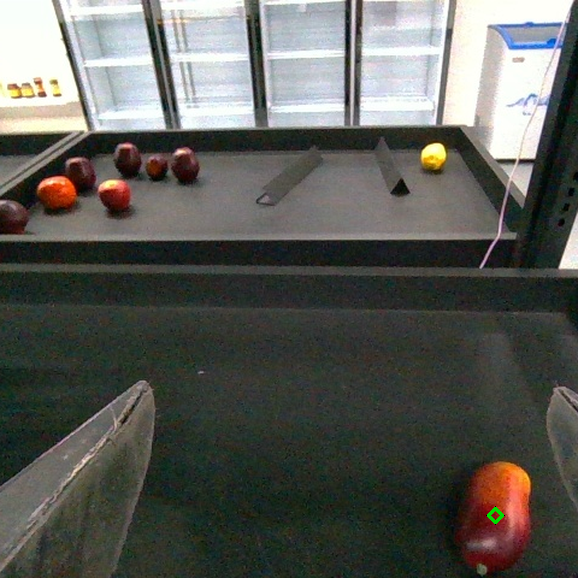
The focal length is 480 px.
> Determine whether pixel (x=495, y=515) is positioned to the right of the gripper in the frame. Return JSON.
{"answer": true}
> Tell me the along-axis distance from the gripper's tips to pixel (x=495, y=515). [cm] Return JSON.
{"answer_cm": 20.8}
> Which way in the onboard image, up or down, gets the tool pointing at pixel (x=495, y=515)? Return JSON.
{"answer": "down"}
